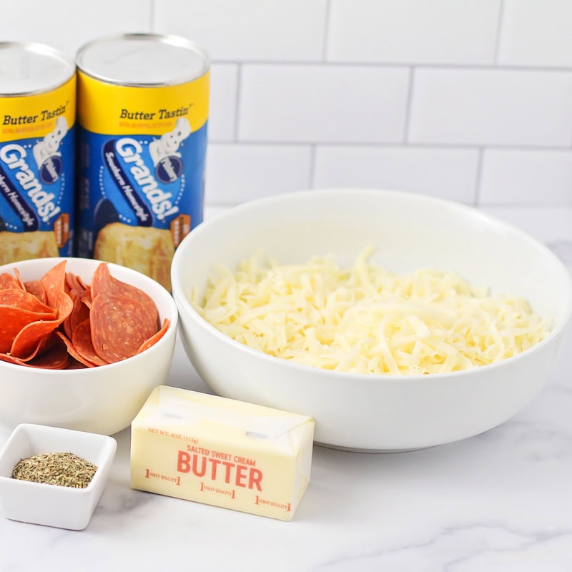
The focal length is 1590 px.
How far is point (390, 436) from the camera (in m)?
0.77
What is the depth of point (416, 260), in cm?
91.8
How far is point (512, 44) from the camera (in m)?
0.99
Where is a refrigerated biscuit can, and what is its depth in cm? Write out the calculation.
Pixel: (139, 147)
Edge pixels: (134, 267), (146, 34)
Size in the image = √((146 − 134)² + (267 − 34)²) = 233 px
Actual size ≈ 12.9 cm
Distance = focal length × actual size / size in the image = 1590 × 12.9 / 233 = 88.0 cm
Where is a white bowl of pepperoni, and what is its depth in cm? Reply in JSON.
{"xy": [60, 342], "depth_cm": 82.4}
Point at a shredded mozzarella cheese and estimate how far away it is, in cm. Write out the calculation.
Pixel: (366, 315)
Edge pixels: (191, 297), (546, 334)
Size in the image = √((546 − 191)² + (334 − 297)²) = 357 px
Actual size ≈ 18.8 cm
Distance = focal length × actual size / size in the image = 1590 × 18.8 / 357 = 83.7 cm
